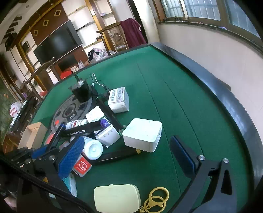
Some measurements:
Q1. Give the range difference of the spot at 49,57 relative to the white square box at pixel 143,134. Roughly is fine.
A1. The camera's distance to the spot at 49,57 is greater than its distance to the white square box at pixel 143,134 by 148 cm.

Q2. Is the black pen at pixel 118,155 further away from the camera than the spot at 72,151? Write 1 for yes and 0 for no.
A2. 1

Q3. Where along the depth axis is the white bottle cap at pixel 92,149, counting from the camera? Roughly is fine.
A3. The distance from the camera to the white bottle cap at pixel 92,149 is 14 cm.

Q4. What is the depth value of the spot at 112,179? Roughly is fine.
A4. In camera coordinates, the spot at 112,179 has a depth of 13 cm.

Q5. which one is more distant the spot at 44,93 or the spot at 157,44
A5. Between the spot at 44,93 and the spot at 157,44, the object deeper in the scene is the spot at 44,93.

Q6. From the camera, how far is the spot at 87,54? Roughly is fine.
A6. The camera is separated from the spot at 87,54 by 188 cm.

